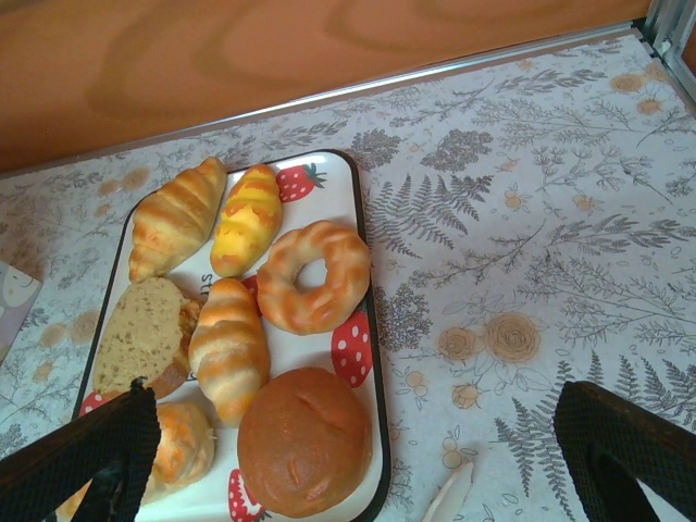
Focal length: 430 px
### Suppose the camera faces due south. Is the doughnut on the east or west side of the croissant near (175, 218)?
west

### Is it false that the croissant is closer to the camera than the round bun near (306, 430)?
yes

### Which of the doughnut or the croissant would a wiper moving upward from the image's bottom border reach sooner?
the doughnut

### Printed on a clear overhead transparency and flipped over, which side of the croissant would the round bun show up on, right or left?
left

